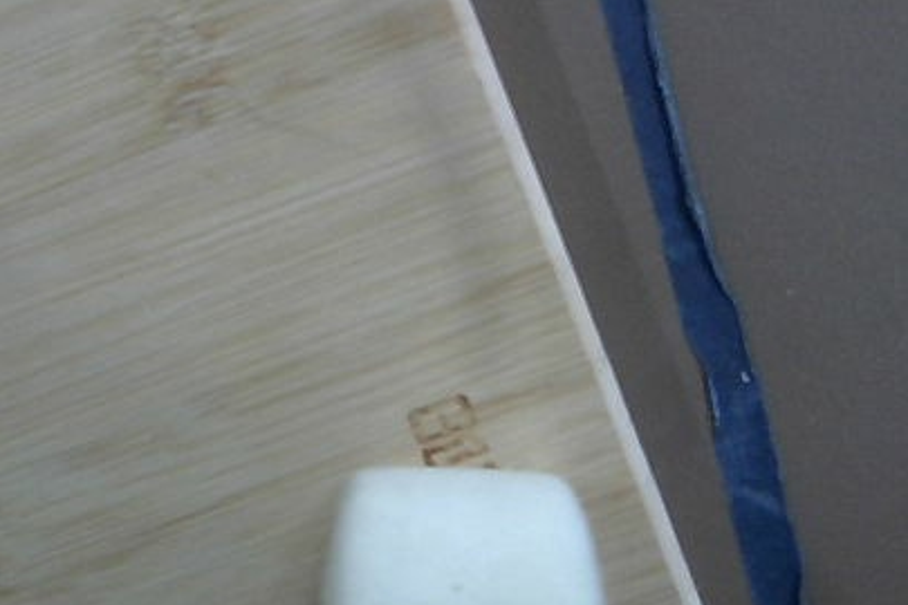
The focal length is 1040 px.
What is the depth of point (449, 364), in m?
0.162
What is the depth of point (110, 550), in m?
0.164
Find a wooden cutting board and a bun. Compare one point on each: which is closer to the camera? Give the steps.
Wooden cutting board: at (126, 249), depth ≈ 16.1 cm
Bun: at (460, 585), depth ≈ 13.2 cm
Comparison: 13.2 < 16.1
Closer: bun
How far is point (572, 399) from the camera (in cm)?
16.3
